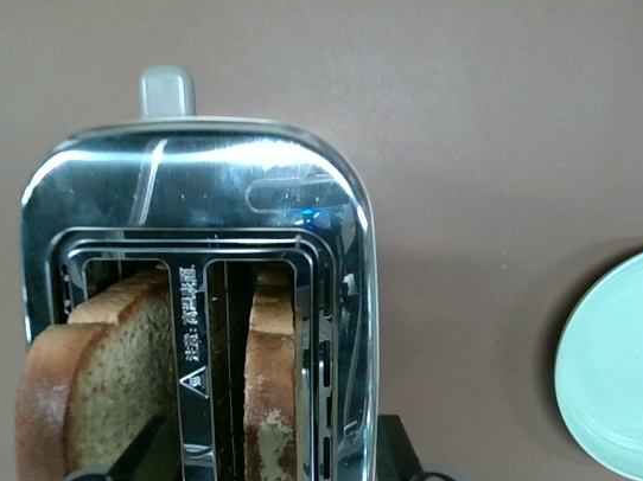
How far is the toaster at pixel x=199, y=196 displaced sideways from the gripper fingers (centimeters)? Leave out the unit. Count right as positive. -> -3.0
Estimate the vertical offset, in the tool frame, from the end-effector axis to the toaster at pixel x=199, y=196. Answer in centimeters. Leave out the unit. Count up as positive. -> 8.5
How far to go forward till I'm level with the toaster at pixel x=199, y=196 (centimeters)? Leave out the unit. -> 2.1
